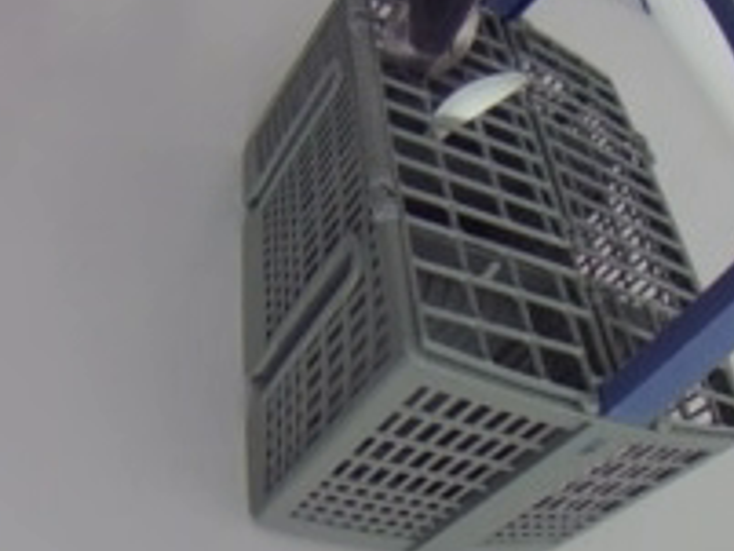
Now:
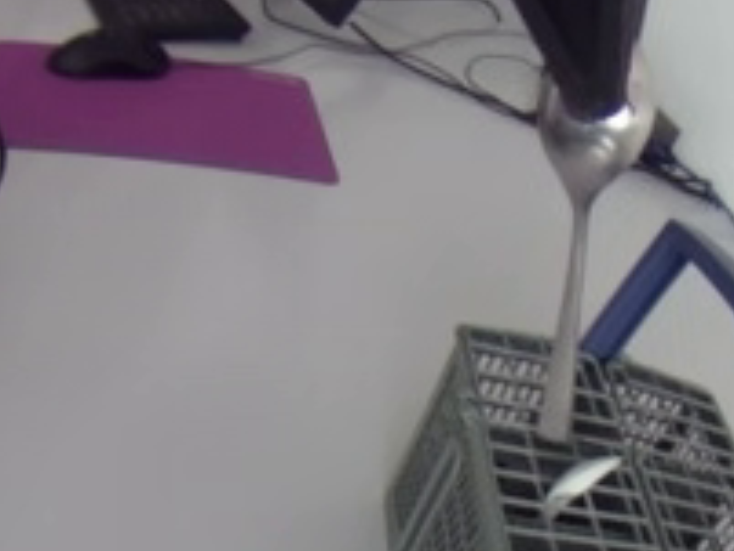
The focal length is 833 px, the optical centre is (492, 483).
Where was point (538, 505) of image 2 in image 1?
[426, 118]
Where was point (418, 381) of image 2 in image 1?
[294, 52]
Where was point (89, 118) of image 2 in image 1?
out of view
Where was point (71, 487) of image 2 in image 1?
out of view
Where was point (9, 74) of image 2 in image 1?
out of view
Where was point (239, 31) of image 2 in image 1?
out of view
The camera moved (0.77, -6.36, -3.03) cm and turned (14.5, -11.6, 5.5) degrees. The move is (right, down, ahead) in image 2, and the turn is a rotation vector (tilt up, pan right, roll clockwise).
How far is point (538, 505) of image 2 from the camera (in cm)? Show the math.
In image 1: (426, 118)
Lens distortion: too large to triangulate
Estimated depth ≈ 32.0 cm
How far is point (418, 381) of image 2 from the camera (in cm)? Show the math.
In image 1: (294, 52)
Lens distortion: too large to triangulate
Estimated depth ≈ 53.8 cm
